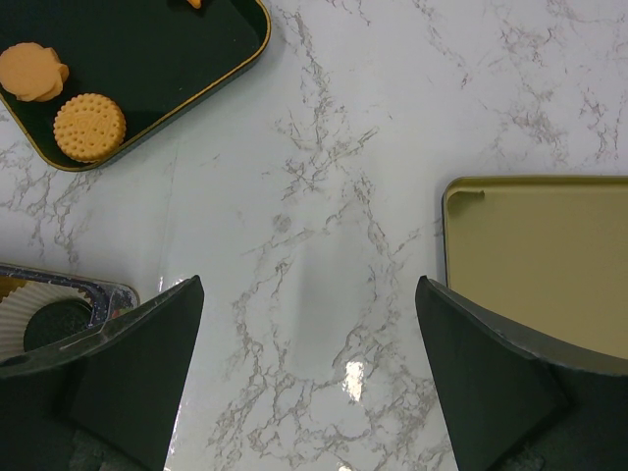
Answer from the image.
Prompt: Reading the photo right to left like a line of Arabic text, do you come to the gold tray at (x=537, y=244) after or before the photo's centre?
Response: Before

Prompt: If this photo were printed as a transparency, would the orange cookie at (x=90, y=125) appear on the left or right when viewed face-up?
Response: Left

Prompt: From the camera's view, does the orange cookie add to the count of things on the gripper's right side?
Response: No

